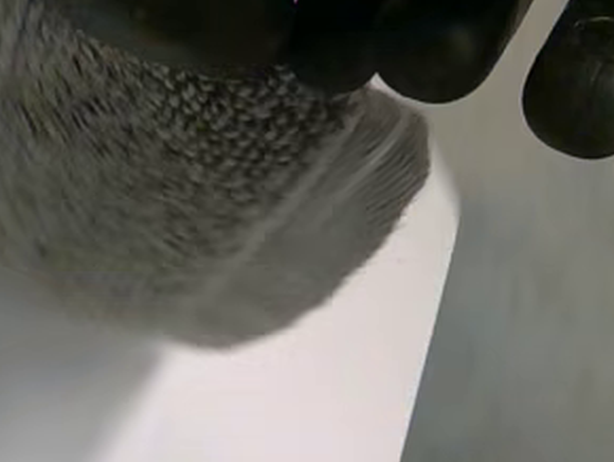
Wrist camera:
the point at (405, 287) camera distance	487 mm
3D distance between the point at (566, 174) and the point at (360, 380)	323 mm
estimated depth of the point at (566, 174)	647 mm
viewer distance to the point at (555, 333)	723 mm
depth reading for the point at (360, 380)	402 mm
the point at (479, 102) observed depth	638 mm
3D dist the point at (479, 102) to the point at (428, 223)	139 mm
